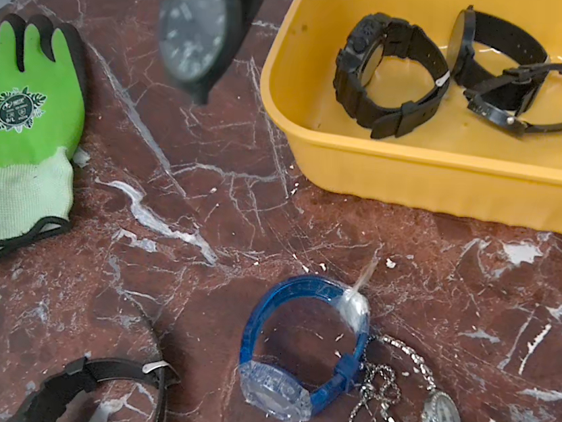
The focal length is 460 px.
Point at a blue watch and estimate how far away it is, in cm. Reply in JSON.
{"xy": [272, 387], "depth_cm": 22.4}
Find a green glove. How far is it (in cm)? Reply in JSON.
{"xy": [29, 75], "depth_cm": 38.3}
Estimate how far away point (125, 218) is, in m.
0.328
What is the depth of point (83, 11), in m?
0.443
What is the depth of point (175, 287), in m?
0.299
